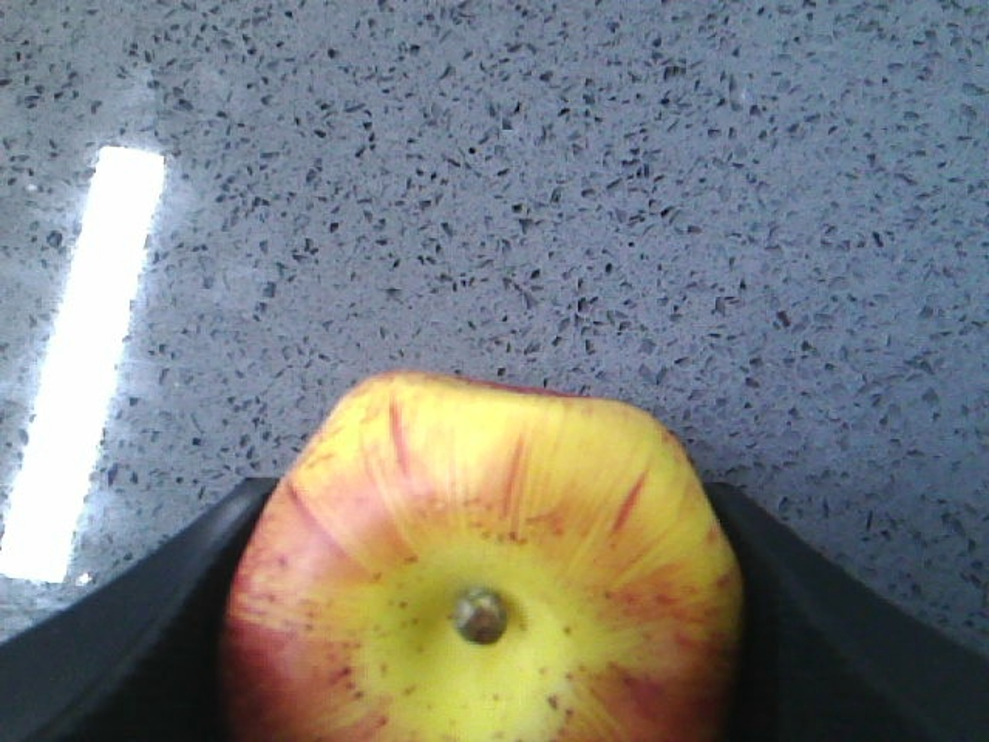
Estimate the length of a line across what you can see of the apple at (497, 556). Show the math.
Actual size ≈ 5.9 cm
Edges: (243, 556), (733, 556)
Apparent size = 733 - 243 = 490 px
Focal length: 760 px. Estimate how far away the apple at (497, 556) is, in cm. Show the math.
Depth = focal length × actual size / apparent size = 760 × 5.9 / 490 = 9.2 cm
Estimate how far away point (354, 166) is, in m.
0.160
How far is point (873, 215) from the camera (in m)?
0.152
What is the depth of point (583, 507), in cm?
9.2
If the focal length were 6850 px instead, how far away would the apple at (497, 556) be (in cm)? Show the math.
Depth = focal length × actual size / apparent size = 6850 × 5.9 / 490 = 82.5 cm
